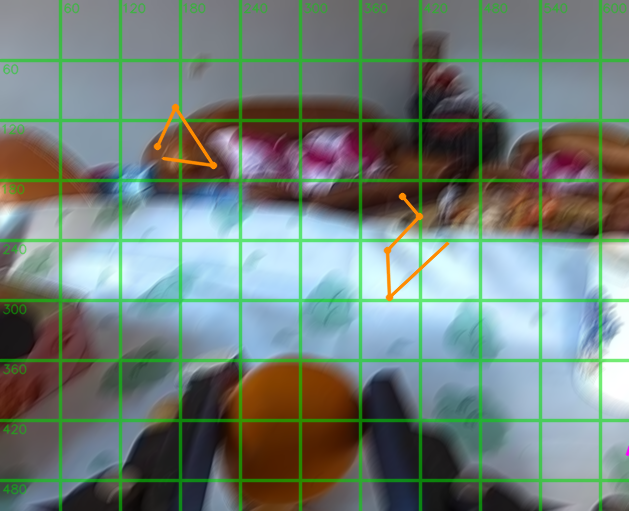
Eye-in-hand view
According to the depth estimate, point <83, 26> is 2.29 m from the camera.
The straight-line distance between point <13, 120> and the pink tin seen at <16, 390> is 2.47 m.
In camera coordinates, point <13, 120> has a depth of 2.16 m.
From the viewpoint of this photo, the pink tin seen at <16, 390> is 0.25 m away.
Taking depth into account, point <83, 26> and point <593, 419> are 2.83 m apart.
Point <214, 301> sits 0.41 m from the camera.
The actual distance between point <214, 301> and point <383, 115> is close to 4.04 m.
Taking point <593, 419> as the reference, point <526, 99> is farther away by 3.62 m.
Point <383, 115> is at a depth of 4.19 m.
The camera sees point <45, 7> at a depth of 2.11 m.
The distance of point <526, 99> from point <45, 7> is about 3.71 m.
